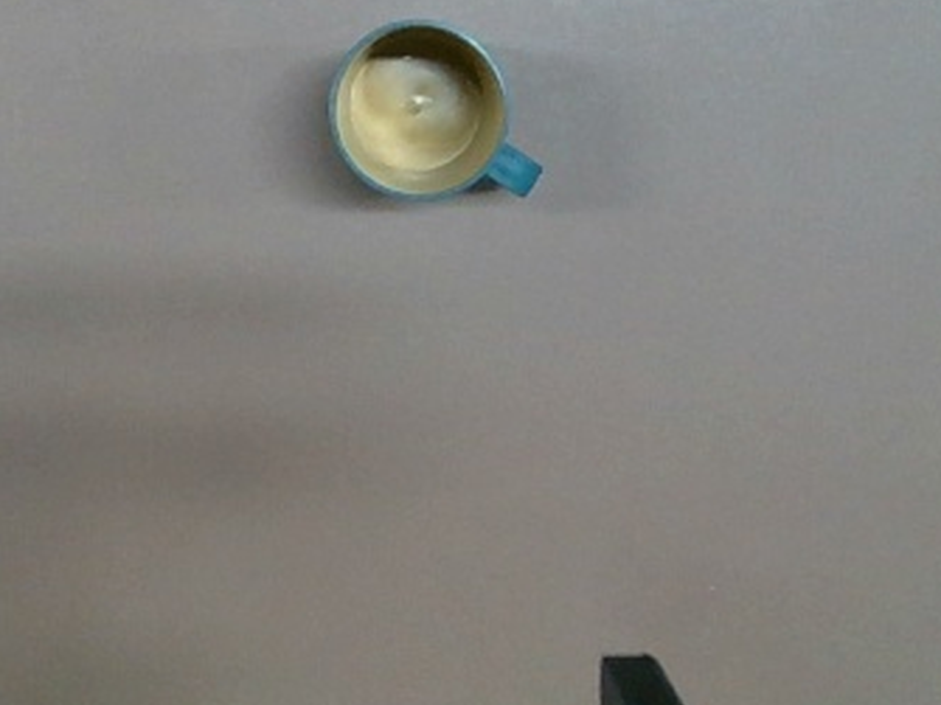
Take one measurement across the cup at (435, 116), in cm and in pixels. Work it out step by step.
Physical size ≈ 9.0 cm
Endpoints: (435, 23), (435, 198)
Size in the image = 198 - 23 = 175 px
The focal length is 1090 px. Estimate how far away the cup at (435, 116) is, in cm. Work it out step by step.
Distance from the camera = focal length · physical size / size in the image = 1090 · 9.0 / 175 = 56.1 cm
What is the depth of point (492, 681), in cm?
65.7
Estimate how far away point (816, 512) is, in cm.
62.8
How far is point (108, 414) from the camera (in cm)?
63.4
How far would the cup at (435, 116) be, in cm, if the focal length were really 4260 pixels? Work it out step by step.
Distance from the camera = focal length · physical size / size in the image = 4260 · 9.0 / 175 = 219.1 cm
